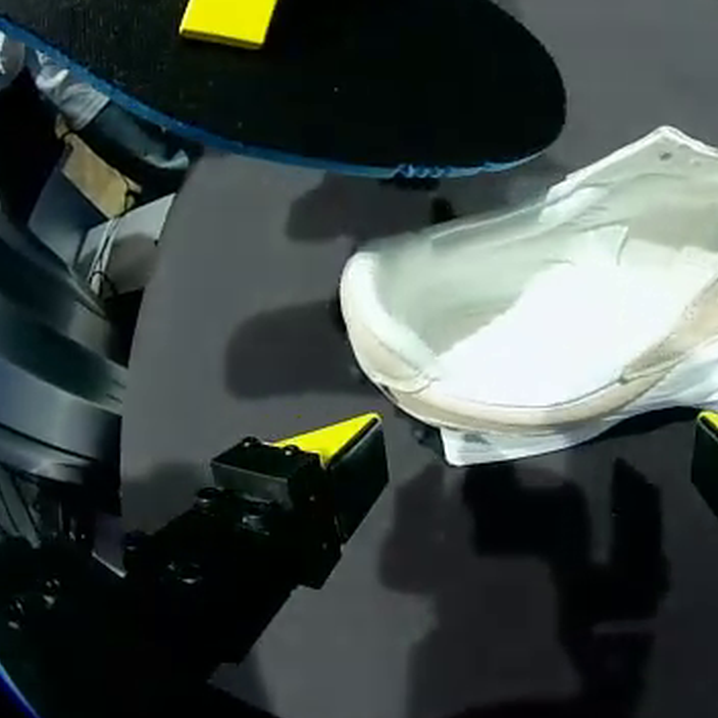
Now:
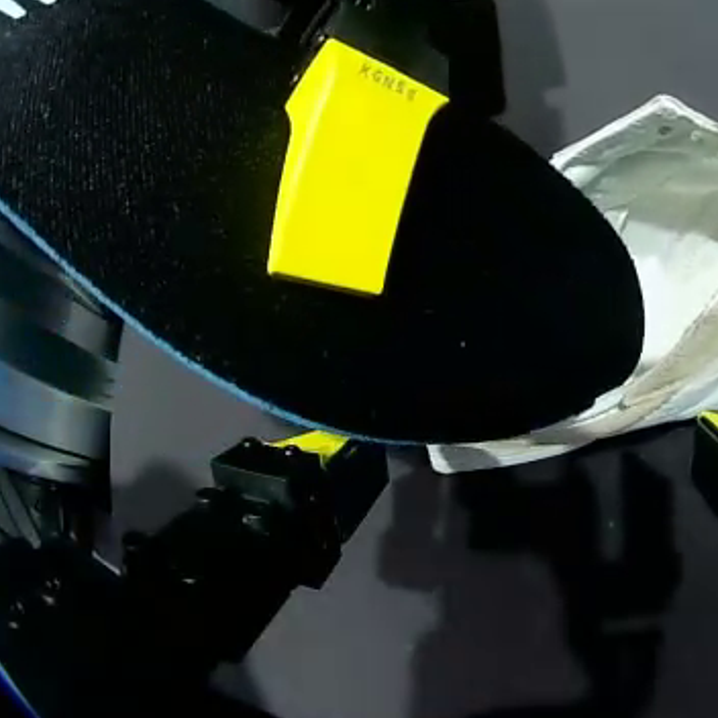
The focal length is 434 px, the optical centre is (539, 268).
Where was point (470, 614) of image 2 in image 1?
[467, 617]
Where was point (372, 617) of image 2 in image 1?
[372, 619]
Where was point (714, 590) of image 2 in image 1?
[703, 595]
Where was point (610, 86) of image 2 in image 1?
[607, 107]
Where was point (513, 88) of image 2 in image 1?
hidden
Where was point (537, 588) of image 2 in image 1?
[532, 591]
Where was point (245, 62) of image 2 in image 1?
moved
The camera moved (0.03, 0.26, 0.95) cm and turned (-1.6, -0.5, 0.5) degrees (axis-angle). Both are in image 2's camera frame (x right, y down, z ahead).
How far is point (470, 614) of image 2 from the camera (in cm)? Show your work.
In image 1: (467, 617)
Lens distortion: too large to triangulate
Depth by eye ≈ 15.1 cm
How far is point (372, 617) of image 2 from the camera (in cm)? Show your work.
In image 1: (372, 619)
Lens distortion: too large to triangulate
Depth by eye ≈ 14.8 cm
